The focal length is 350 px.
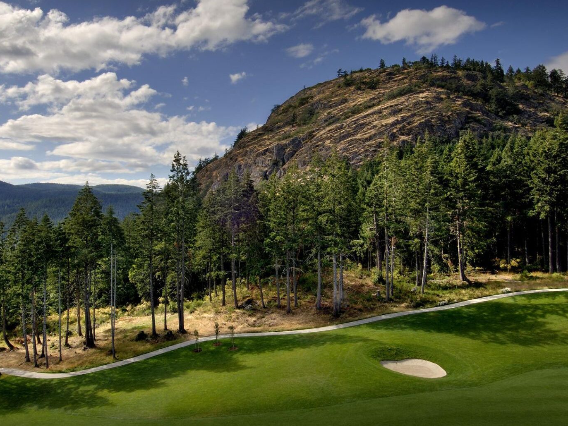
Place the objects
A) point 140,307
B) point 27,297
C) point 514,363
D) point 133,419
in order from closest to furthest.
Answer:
point 133,419
point 514,363
point 27,297
point 140,307

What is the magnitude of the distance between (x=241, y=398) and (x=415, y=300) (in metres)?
25.6

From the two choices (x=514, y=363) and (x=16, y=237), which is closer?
(x=514, y=363)

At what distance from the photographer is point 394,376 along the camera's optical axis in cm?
2176

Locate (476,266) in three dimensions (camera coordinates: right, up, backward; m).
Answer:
(27.04, -7.73, -54.99)

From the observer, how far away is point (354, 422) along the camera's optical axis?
15.8m

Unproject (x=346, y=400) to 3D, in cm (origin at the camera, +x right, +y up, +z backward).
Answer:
(303, -949, -1838)

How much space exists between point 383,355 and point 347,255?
1558cm

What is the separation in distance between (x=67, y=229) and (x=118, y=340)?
42.8 feet

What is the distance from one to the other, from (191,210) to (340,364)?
20.3 metres

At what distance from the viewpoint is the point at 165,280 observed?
4608 cm

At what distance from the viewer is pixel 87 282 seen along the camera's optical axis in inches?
1302

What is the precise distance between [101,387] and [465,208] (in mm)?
41175

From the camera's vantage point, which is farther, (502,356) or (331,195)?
(331,195)

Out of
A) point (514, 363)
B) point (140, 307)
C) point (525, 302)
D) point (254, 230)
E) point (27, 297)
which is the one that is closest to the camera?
point (514, 363)

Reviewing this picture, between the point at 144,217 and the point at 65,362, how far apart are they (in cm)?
1503

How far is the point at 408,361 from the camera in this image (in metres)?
24.9

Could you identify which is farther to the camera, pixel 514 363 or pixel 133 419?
pixel 514 363

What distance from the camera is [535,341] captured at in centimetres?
2727

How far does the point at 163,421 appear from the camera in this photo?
1715 centimetres

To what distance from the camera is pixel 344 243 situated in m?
37.1

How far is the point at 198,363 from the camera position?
87.0ft

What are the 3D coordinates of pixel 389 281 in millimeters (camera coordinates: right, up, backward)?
(12109, -8069, -43713)
